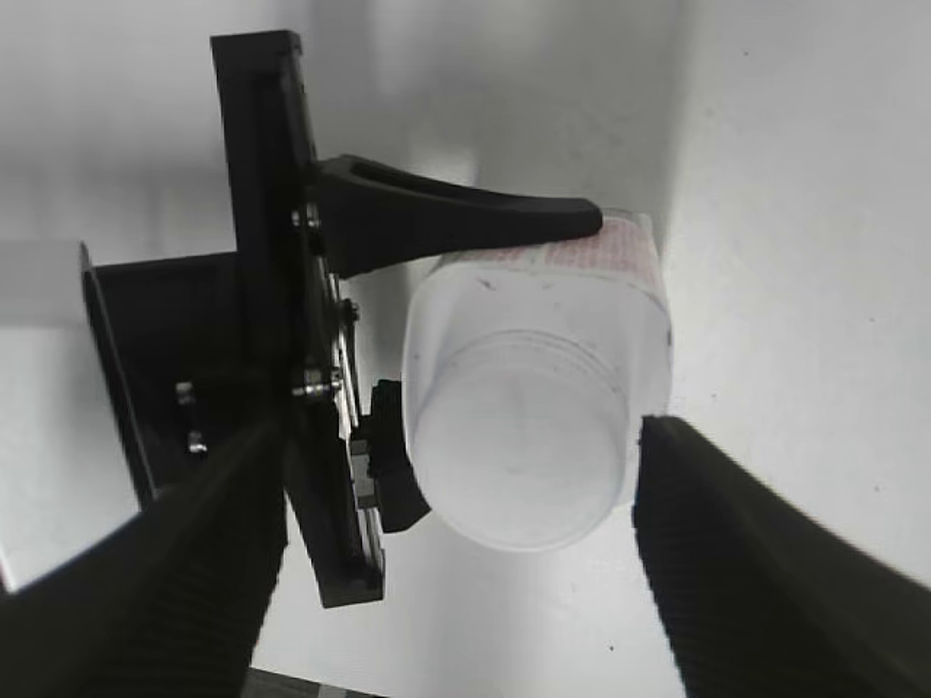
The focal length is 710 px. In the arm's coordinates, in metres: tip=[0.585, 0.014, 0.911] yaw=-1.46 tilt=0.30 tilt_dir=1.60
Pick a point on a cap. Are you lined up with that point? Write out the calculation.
Cap: pixel (518, 451)
Spot straight below the gripper: (469, 456)
Error right in the picture ~ 0.008 m
Error up in the picture ~ 0.002 m
Picture right, in the arm's axes = (cos(yaw), sin(yaw)) = (cos(-1.46), sin(-1.46)) = (0.111, -0.994)
Picture up, in the arm's axes = (-sin(yaw), cos(yaw)) = (0.994, 0.111)
Move = error right * picture right + error up * picture up = 0.008 * (0.111, -0.994) + 0.002 * (0.994, 0.111) = (0.003, -0.008) m
New position = tip + move = (0.585, 0.014) + (0.003, -0.008) = (0.588, 0.006) m
Length of the move = sqrt(0.003**2 + (-0.008)**2) = 0.009 m
Lined up (within 0.02 m)? 0.009 < 0.02, so yes
